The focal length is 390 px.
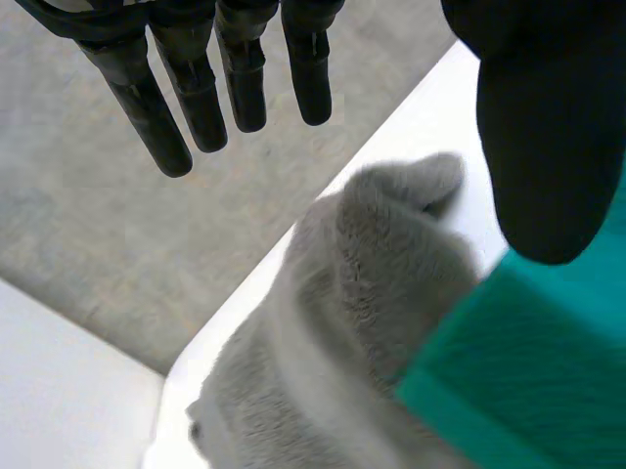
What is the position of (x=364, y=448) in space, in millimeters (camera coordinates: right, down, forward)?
(23, 95, 171)

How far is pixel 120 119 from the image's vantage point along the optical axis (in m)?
0.503

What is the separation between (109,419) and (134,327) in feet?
0.496

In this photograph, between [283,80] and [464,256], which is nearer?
[464,256]

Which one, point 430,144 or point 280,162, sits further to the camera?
point 280,162

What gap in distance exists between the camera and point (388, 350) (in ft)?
0.561

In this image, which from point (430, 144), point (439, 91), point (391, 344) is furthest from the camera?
point (439, 91)

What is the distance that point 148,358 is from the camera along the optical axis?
581 mm

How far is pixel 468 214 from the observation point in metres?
0.270

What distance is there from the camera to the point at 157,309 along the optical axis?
1.869 ft

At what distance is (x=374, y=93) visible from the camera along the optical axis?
58.3 centimetres

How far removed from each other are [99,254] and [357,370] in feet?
1.569

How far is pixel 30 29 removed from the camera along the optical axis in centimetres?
45.7

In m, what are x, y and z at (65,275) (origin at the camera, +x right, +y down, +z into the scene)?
(-0.344, 0.052, 0.526)

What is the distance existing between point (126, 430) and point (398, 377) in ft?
1.345

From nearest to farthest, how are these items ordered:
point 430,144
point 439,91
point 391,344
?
point 391,344 < point 430,144 < point 439,91

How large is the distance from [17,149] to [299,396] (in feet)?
1.654

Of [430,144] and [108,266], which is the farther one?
[108,266]

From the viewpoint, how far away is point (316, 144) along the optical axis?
57.7 centimetres

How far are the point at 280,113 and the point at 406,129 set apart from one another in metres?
0.182

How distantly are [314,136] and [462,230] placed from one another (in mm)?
358

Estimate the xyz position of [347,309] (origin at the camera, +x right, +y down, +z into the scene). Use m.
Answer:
(0.016, 0.034, 0.182)

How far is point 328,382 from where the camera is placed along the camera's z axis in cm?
18.6
